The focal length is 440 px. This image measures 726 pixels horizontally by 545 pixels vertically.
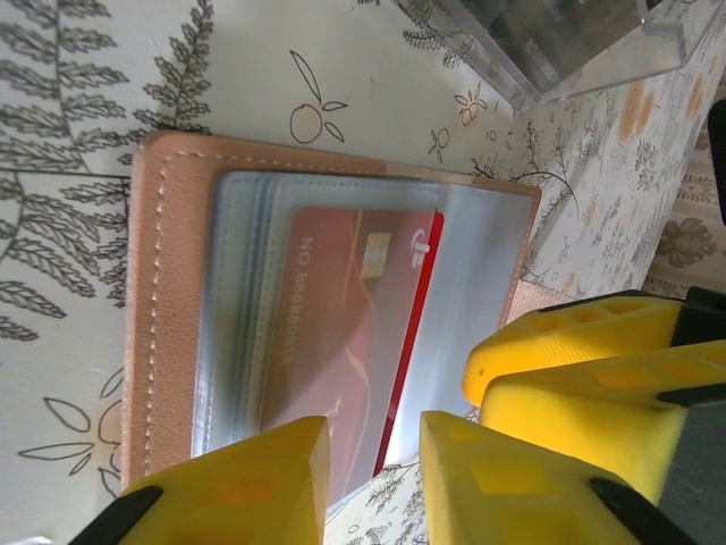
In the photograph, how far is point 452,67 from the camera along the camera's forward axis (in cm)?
12.1

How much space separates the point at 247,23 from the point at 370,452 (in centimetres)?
11.6

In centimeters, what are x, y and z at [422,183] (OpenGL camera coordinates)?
(1.4, 2.2, -11.0)

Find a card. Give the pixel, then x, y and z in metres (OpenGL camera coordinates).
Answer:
(340, 318), at (-0.006, -0.010, -0.101)

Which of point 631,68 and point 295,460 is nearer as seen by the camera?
point 295,460

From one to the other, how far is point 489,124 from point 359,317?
84mm

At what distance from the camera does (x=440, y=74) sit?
119mm

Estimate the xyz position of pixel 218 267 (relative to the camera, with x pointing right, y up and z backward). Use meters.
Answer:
(-0.026, 0.001, -0.076)

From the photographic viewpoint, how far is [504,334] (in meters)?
0.13

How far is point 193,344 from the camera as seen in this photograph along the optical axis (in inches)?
3.12

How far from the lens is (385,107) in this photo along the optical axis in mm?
107

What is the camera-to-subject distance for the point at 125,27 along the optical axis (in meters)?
0.06

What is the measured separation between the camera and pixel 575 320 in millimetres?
132

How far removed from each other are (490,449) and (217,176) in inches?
2.50

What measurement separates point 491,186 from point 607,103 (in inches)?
5.37

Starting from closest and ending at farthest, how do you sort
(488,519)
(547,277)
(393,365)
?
(488,519) → (393,365) → (547,277)

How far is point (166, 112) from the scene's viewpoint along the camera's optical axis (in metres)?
0.07

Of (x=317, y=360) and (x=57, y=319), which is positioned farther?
(x=317, y=360)
